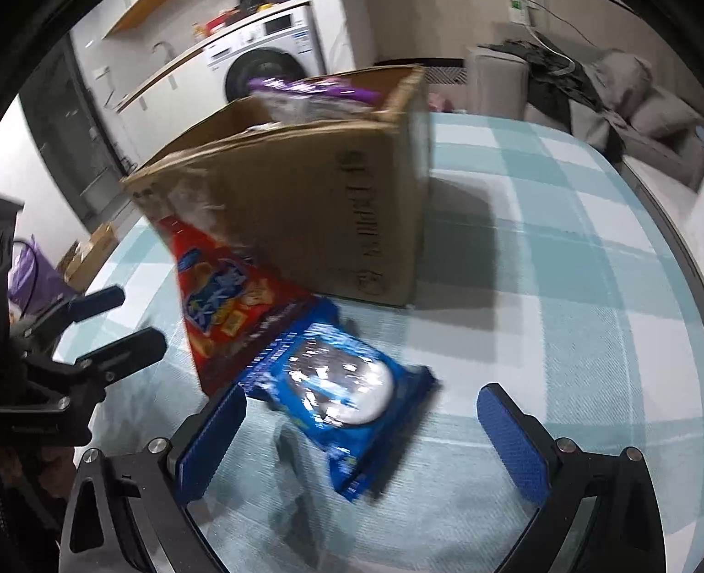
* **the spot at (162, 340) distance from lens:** 0.124m
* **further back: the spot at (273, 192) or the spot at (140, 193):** the spot at (140, 193)
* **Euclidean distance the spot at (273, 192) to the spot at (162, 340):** 0.097m
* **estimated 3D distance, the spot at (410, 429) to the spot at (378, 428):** 0.029m
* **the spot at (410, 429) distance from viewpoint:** 0.114m
